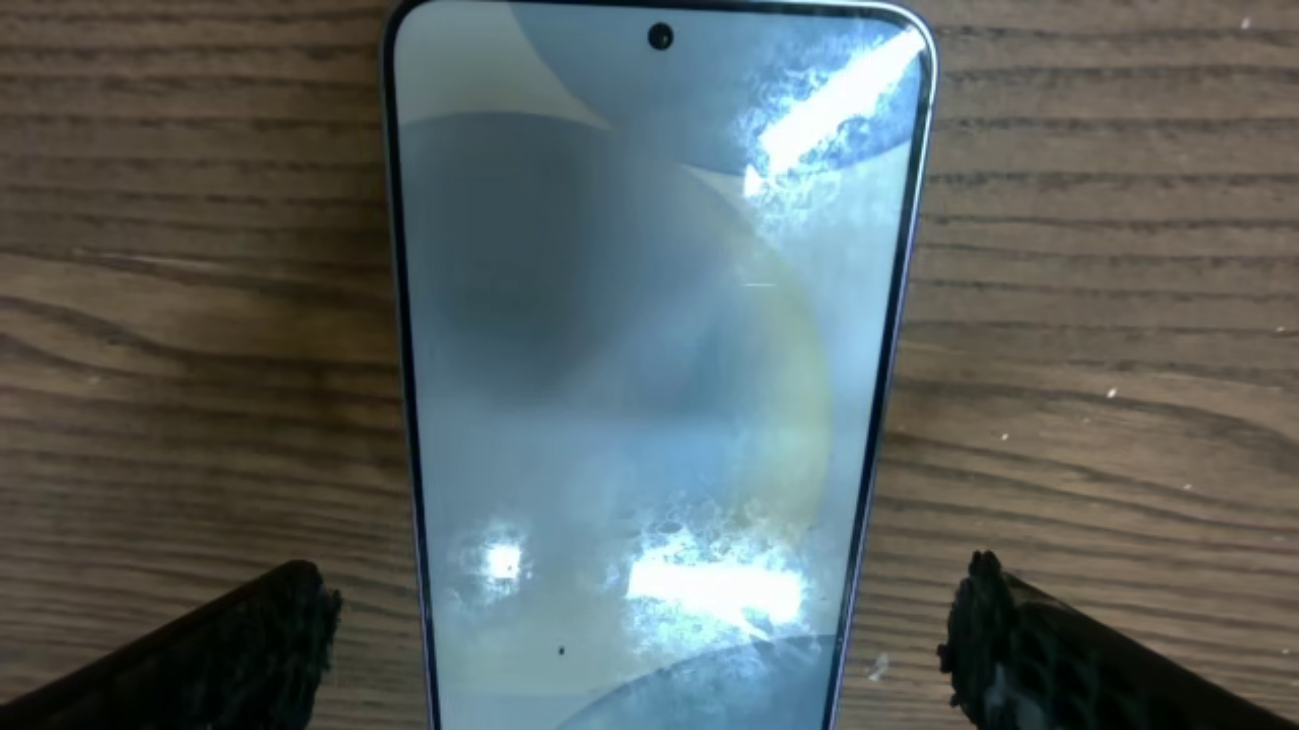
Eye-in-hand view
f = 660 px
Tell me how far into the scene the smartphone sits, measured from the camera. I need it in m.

0.094

